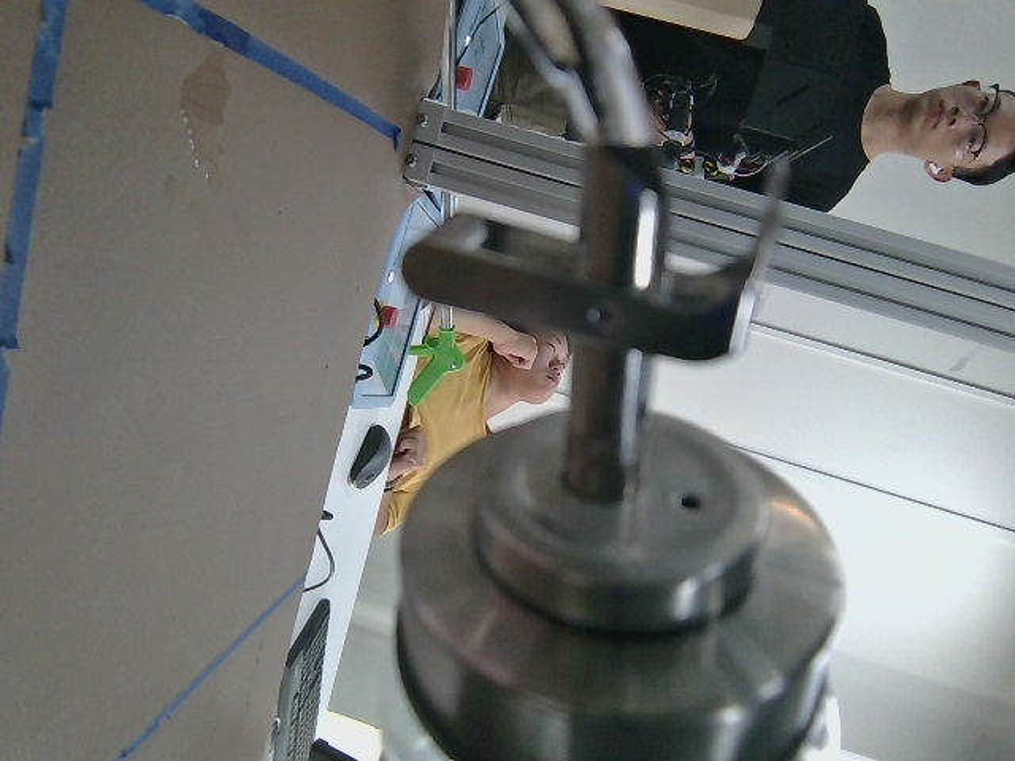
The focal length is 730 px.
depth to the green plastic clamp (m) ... 1.111
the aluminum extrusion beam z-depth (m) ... 0.546
